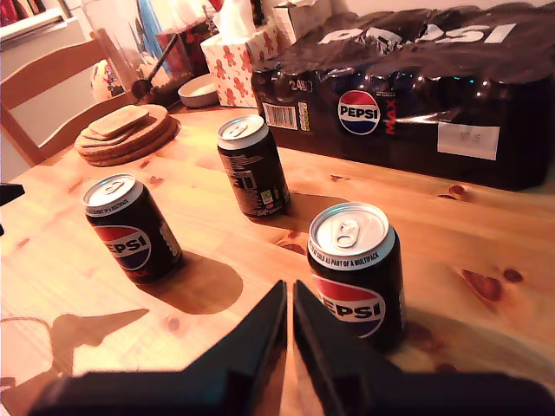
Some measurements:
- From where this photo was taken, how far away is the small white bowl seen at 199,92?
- About 32.2 inches
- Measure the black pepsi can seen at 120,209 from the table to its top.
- About 4.5 inches
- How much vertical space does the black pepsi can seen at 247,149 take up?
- About 4.5 inches
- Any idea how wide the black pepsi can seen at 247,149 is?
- About 2.4 inches
